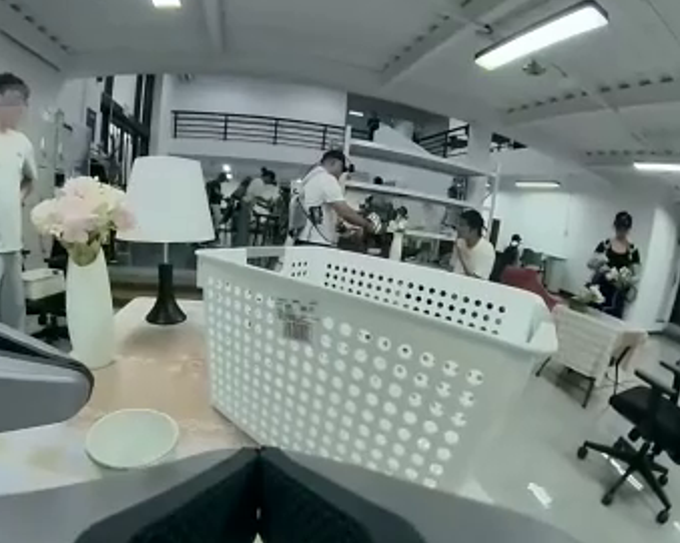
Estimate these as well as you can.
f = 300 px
- From where the camera is, is the spot at (267, 439) the more distant one compared to the spot at (360, 313)? Yes or no?
- Yes.
- Estimate how far the spot at (279, 391) lies from the spot at (468, 263) in the physical scene. Answer in feet.
- 8.8 feet.
- the depth at the spot at (279, 391) (feet)?
- 0.9 feet.
- From where the camera sits, does the spot at (356, 59) lie nearer than the spot at (468, 263)? Yes or no?
- No.
- Looking at this photo, what's the depth of the spot at (95, 165) (feet)?
- 9.5 feet.
- depth from camera for the spot at (51, 305)
Answer in feet.
- 4.6 feet.
